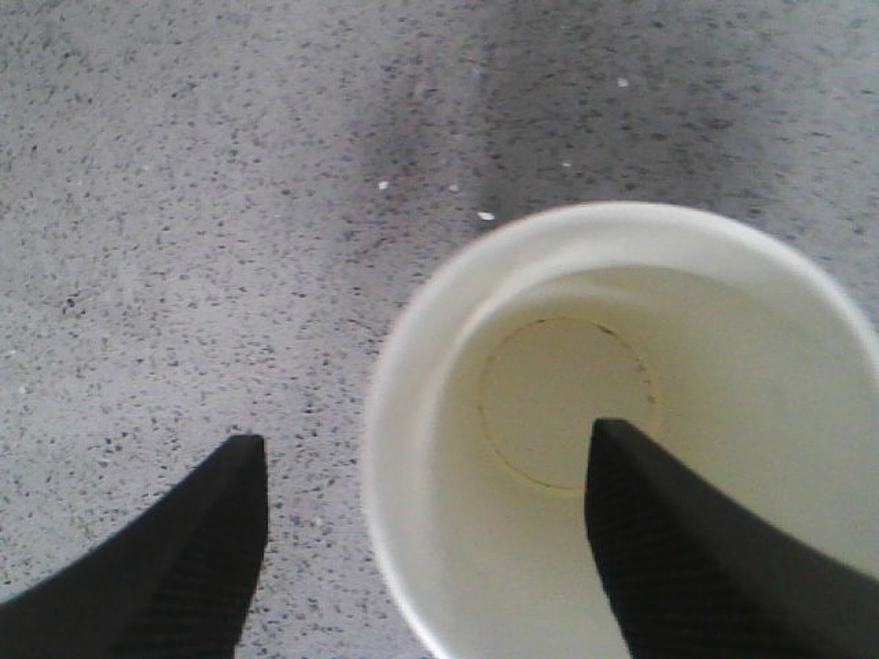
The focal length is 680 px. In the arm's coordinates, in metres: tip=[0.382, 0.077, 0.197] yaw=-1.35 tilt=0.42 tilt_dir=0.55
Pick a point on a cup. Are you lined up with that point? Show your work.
Cup: pixel (669, 319)
Spot straight below the gripper: (446, 435)
Offset right in the image ≈ 0.053 m
Offset up in the image ≈ 0.027 m
Image right, in the arm's axes = (cos(yaw), sin(yaw)) = (cos(-1.35), sin(-1.35)) = (0.219, -0.976)
Image up, in the arm's axes = (-sin(yaw), cos(yaw)) = (0.976, 0.219)
Move = offset right * image right + offset up * image up = 0.053 * (0.219, -0.976) + 0.027 * (0.976, 0.219) = (0.038, -0.046) m
Target = tip + move = (0.382, 0.077) + (0.038, -0.046) = (0.420, 0.031) m
Distance to move = sqrt(0.038^2 + (-0.046)^2) = 0.060 m
Lined up (within 0.02 m)? 0.060 >= 0.02, so no
